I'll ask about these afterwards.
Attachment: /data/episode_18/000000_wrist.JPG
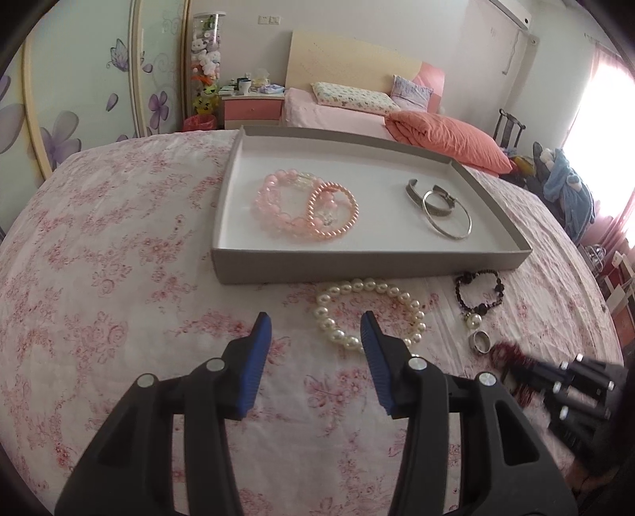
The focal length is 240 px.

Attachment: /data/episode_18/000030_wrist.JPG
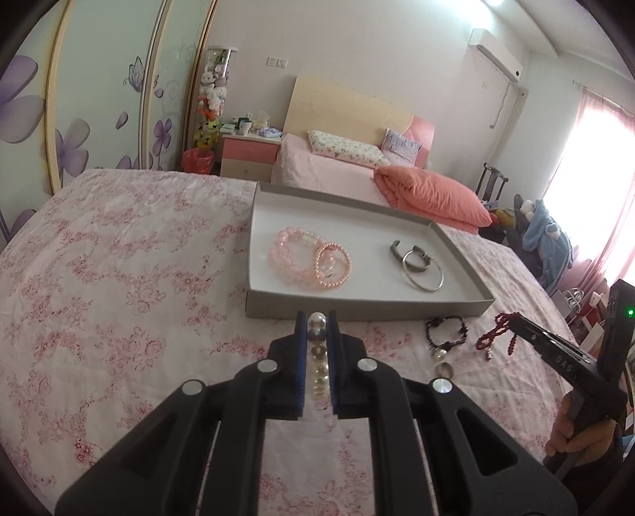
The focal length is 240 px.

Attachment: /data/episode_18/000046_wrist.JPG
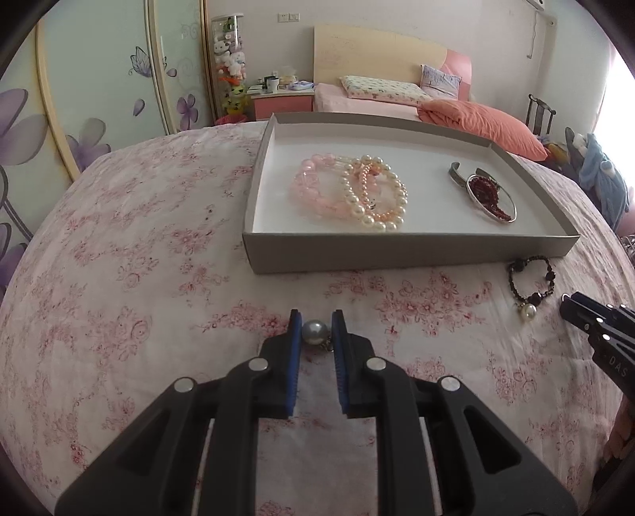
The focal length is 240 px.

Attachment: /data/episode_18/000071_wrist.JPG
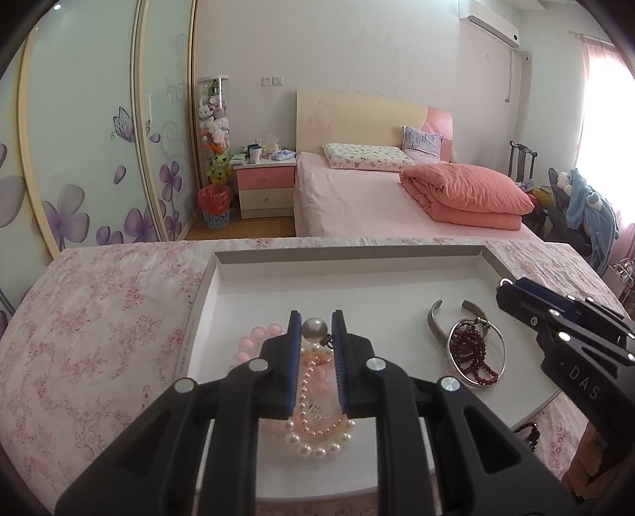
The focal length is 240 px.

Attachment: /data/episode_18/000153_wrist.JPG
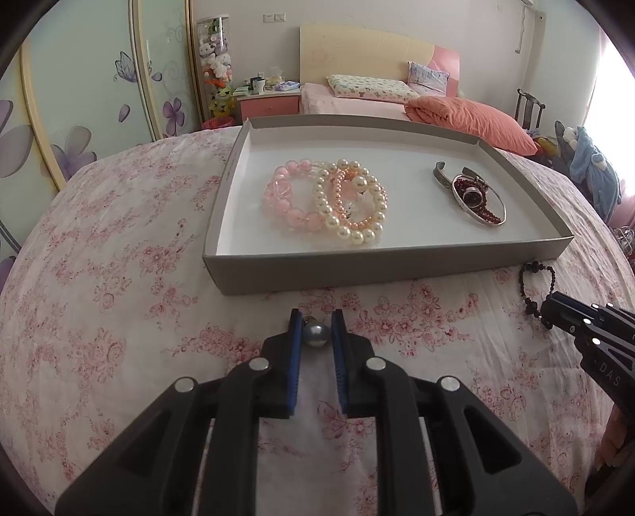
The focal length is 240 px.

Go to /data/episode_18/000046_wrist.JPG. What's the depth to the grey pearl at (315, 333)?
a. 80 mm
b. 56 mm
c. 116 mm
c. 116 mm
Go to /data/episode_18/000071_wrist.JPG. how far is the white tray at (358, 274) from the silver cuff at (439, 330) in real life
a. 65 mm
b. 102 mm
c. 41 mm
b. 102 mm
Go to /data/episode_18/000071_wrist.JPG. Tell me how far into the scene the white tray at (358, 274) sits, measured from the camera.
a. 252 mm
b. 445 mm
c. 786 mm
a. 252 mm
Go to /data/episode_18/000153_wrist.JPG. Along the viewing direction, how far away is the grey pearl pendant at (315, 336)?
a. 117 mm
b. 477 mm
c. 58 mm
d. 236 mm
a. 117 mm
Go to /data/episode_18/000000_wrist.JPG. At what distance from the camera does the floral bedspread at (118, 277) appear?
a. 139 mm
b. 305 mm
a. 139 mm
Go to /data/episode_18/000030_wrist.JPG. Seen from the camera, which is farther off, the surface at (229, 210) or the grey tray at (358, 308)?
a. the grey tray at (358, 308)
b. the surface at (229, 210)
b. the surface at (229, 210)
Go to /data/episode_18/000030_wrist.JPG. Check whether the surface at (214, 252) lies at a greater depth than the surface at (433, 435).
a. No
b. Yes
b. Yes
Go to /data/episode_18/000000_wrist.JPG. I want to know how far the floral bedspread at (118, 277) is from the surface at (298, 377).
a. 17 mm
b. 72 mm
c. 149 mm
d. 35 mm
c. 149 mm
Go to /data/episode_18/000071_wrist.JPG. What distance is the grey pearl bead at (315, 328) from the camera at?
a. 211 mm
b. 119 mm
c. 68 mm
b. 119 mm
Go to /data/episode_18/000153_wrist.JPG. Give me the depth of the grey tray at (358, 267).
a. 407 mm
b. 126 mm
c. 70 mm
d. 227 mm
b. 126 mm
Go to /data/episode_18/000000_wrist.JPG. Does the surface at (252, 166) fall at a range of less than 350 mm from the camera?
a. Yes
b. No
a. Yes
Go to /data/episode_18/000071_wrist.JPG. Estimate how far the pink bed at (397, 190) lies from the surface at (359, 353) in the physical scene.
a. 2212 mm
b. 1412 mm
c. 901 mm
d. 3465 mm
b. 1412 mm
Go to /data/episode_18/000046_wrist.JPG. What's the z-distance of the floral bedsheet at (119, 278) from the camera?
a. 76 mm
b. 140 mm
b. 140 mm
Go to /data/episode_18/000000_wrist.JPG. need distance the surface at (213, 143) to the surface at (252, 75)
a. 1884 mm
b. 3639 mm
a. 1884 mm
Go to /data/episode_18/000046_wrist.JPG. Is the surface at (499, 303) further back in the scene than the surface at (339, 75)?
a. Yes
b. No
b. No
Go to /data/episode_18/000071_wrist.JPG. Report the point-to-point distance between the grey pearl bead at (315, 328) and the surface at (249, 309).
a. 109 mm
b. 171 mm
a. 109 mm
